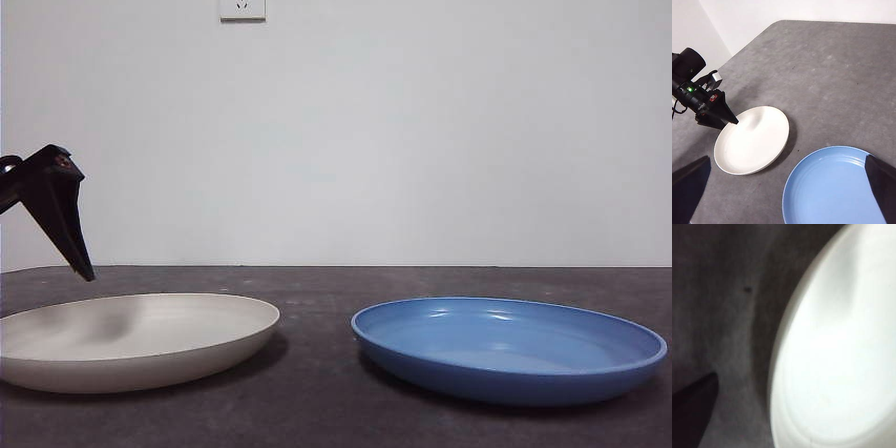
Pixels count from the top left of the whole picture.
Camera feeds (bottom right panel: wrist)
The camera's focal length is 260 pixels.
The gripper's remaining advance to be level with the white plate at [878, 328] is 6.5 centimeters.
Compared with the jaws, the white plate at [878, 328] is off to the right.
